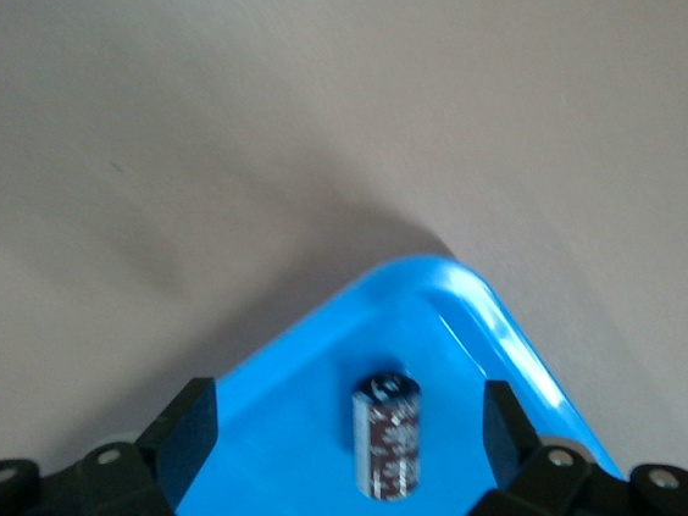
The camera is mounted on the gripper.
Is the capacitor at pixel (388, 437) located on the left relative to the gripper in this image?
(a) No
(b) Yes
(a) No
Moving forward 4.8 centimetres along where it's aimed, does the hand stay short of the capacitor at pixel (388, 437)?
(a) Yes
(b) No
(b) No
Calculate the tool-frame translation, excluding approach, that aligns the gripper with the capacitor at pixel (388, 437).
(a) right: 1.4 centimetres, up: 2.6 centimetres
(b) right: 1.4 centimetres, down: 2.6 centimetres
(b) right: 1.4 centimetres, down: 2.6 centimetres
